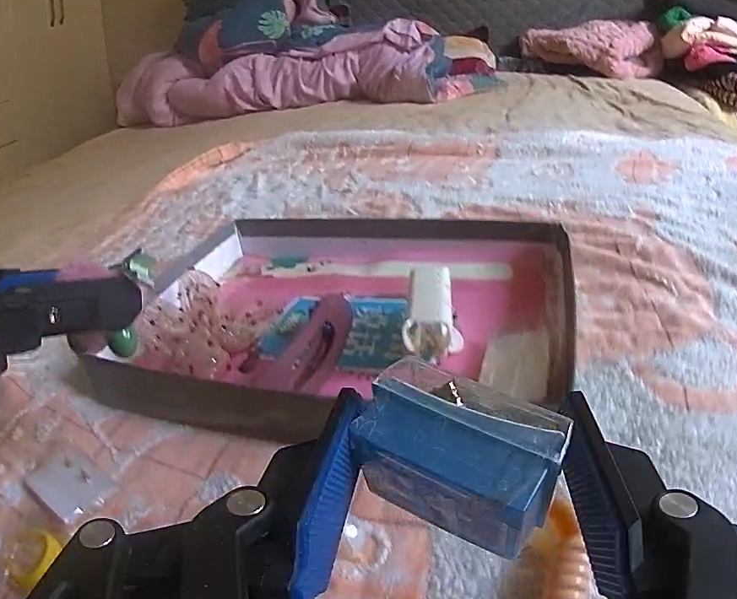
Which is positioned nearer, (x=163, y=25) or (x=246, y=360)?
(x=246, y=360)

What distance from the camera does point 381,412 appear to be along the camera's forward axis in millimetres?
106

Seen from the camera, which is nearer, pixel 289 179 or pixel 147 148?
pixel 289 179

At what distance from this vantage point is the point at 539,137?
73.7cm

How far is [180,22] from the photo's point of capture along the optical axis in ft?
7.716

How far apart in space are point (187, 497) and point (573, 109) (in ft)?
3.498

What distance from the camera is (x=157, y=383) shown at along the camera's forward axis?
27.9cm

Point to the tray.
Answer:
(564, 304)

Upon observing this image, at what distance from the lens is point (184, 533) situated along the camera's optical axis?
0.070 m

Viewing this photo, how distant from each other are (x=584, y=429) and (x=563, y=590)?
114mm

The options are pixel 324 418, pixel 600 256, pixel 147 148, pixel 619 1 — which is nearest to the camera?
pixel 324 418

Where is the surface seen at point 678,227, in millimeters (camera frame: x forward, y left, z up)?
(443, -303, 70)

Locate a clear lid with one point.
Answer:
[495,407]

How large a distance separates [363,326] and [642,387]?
186 millimetres

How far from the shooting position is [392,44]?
126.7cm

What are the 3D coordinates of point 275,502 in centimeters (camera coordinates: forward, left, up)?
(7.9, 1.6, -3.3)

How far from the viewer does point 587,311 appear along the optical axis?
337 mm

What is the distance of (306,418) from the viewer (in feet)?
0.832

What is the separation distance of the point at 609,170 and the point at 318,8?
4.136 ft
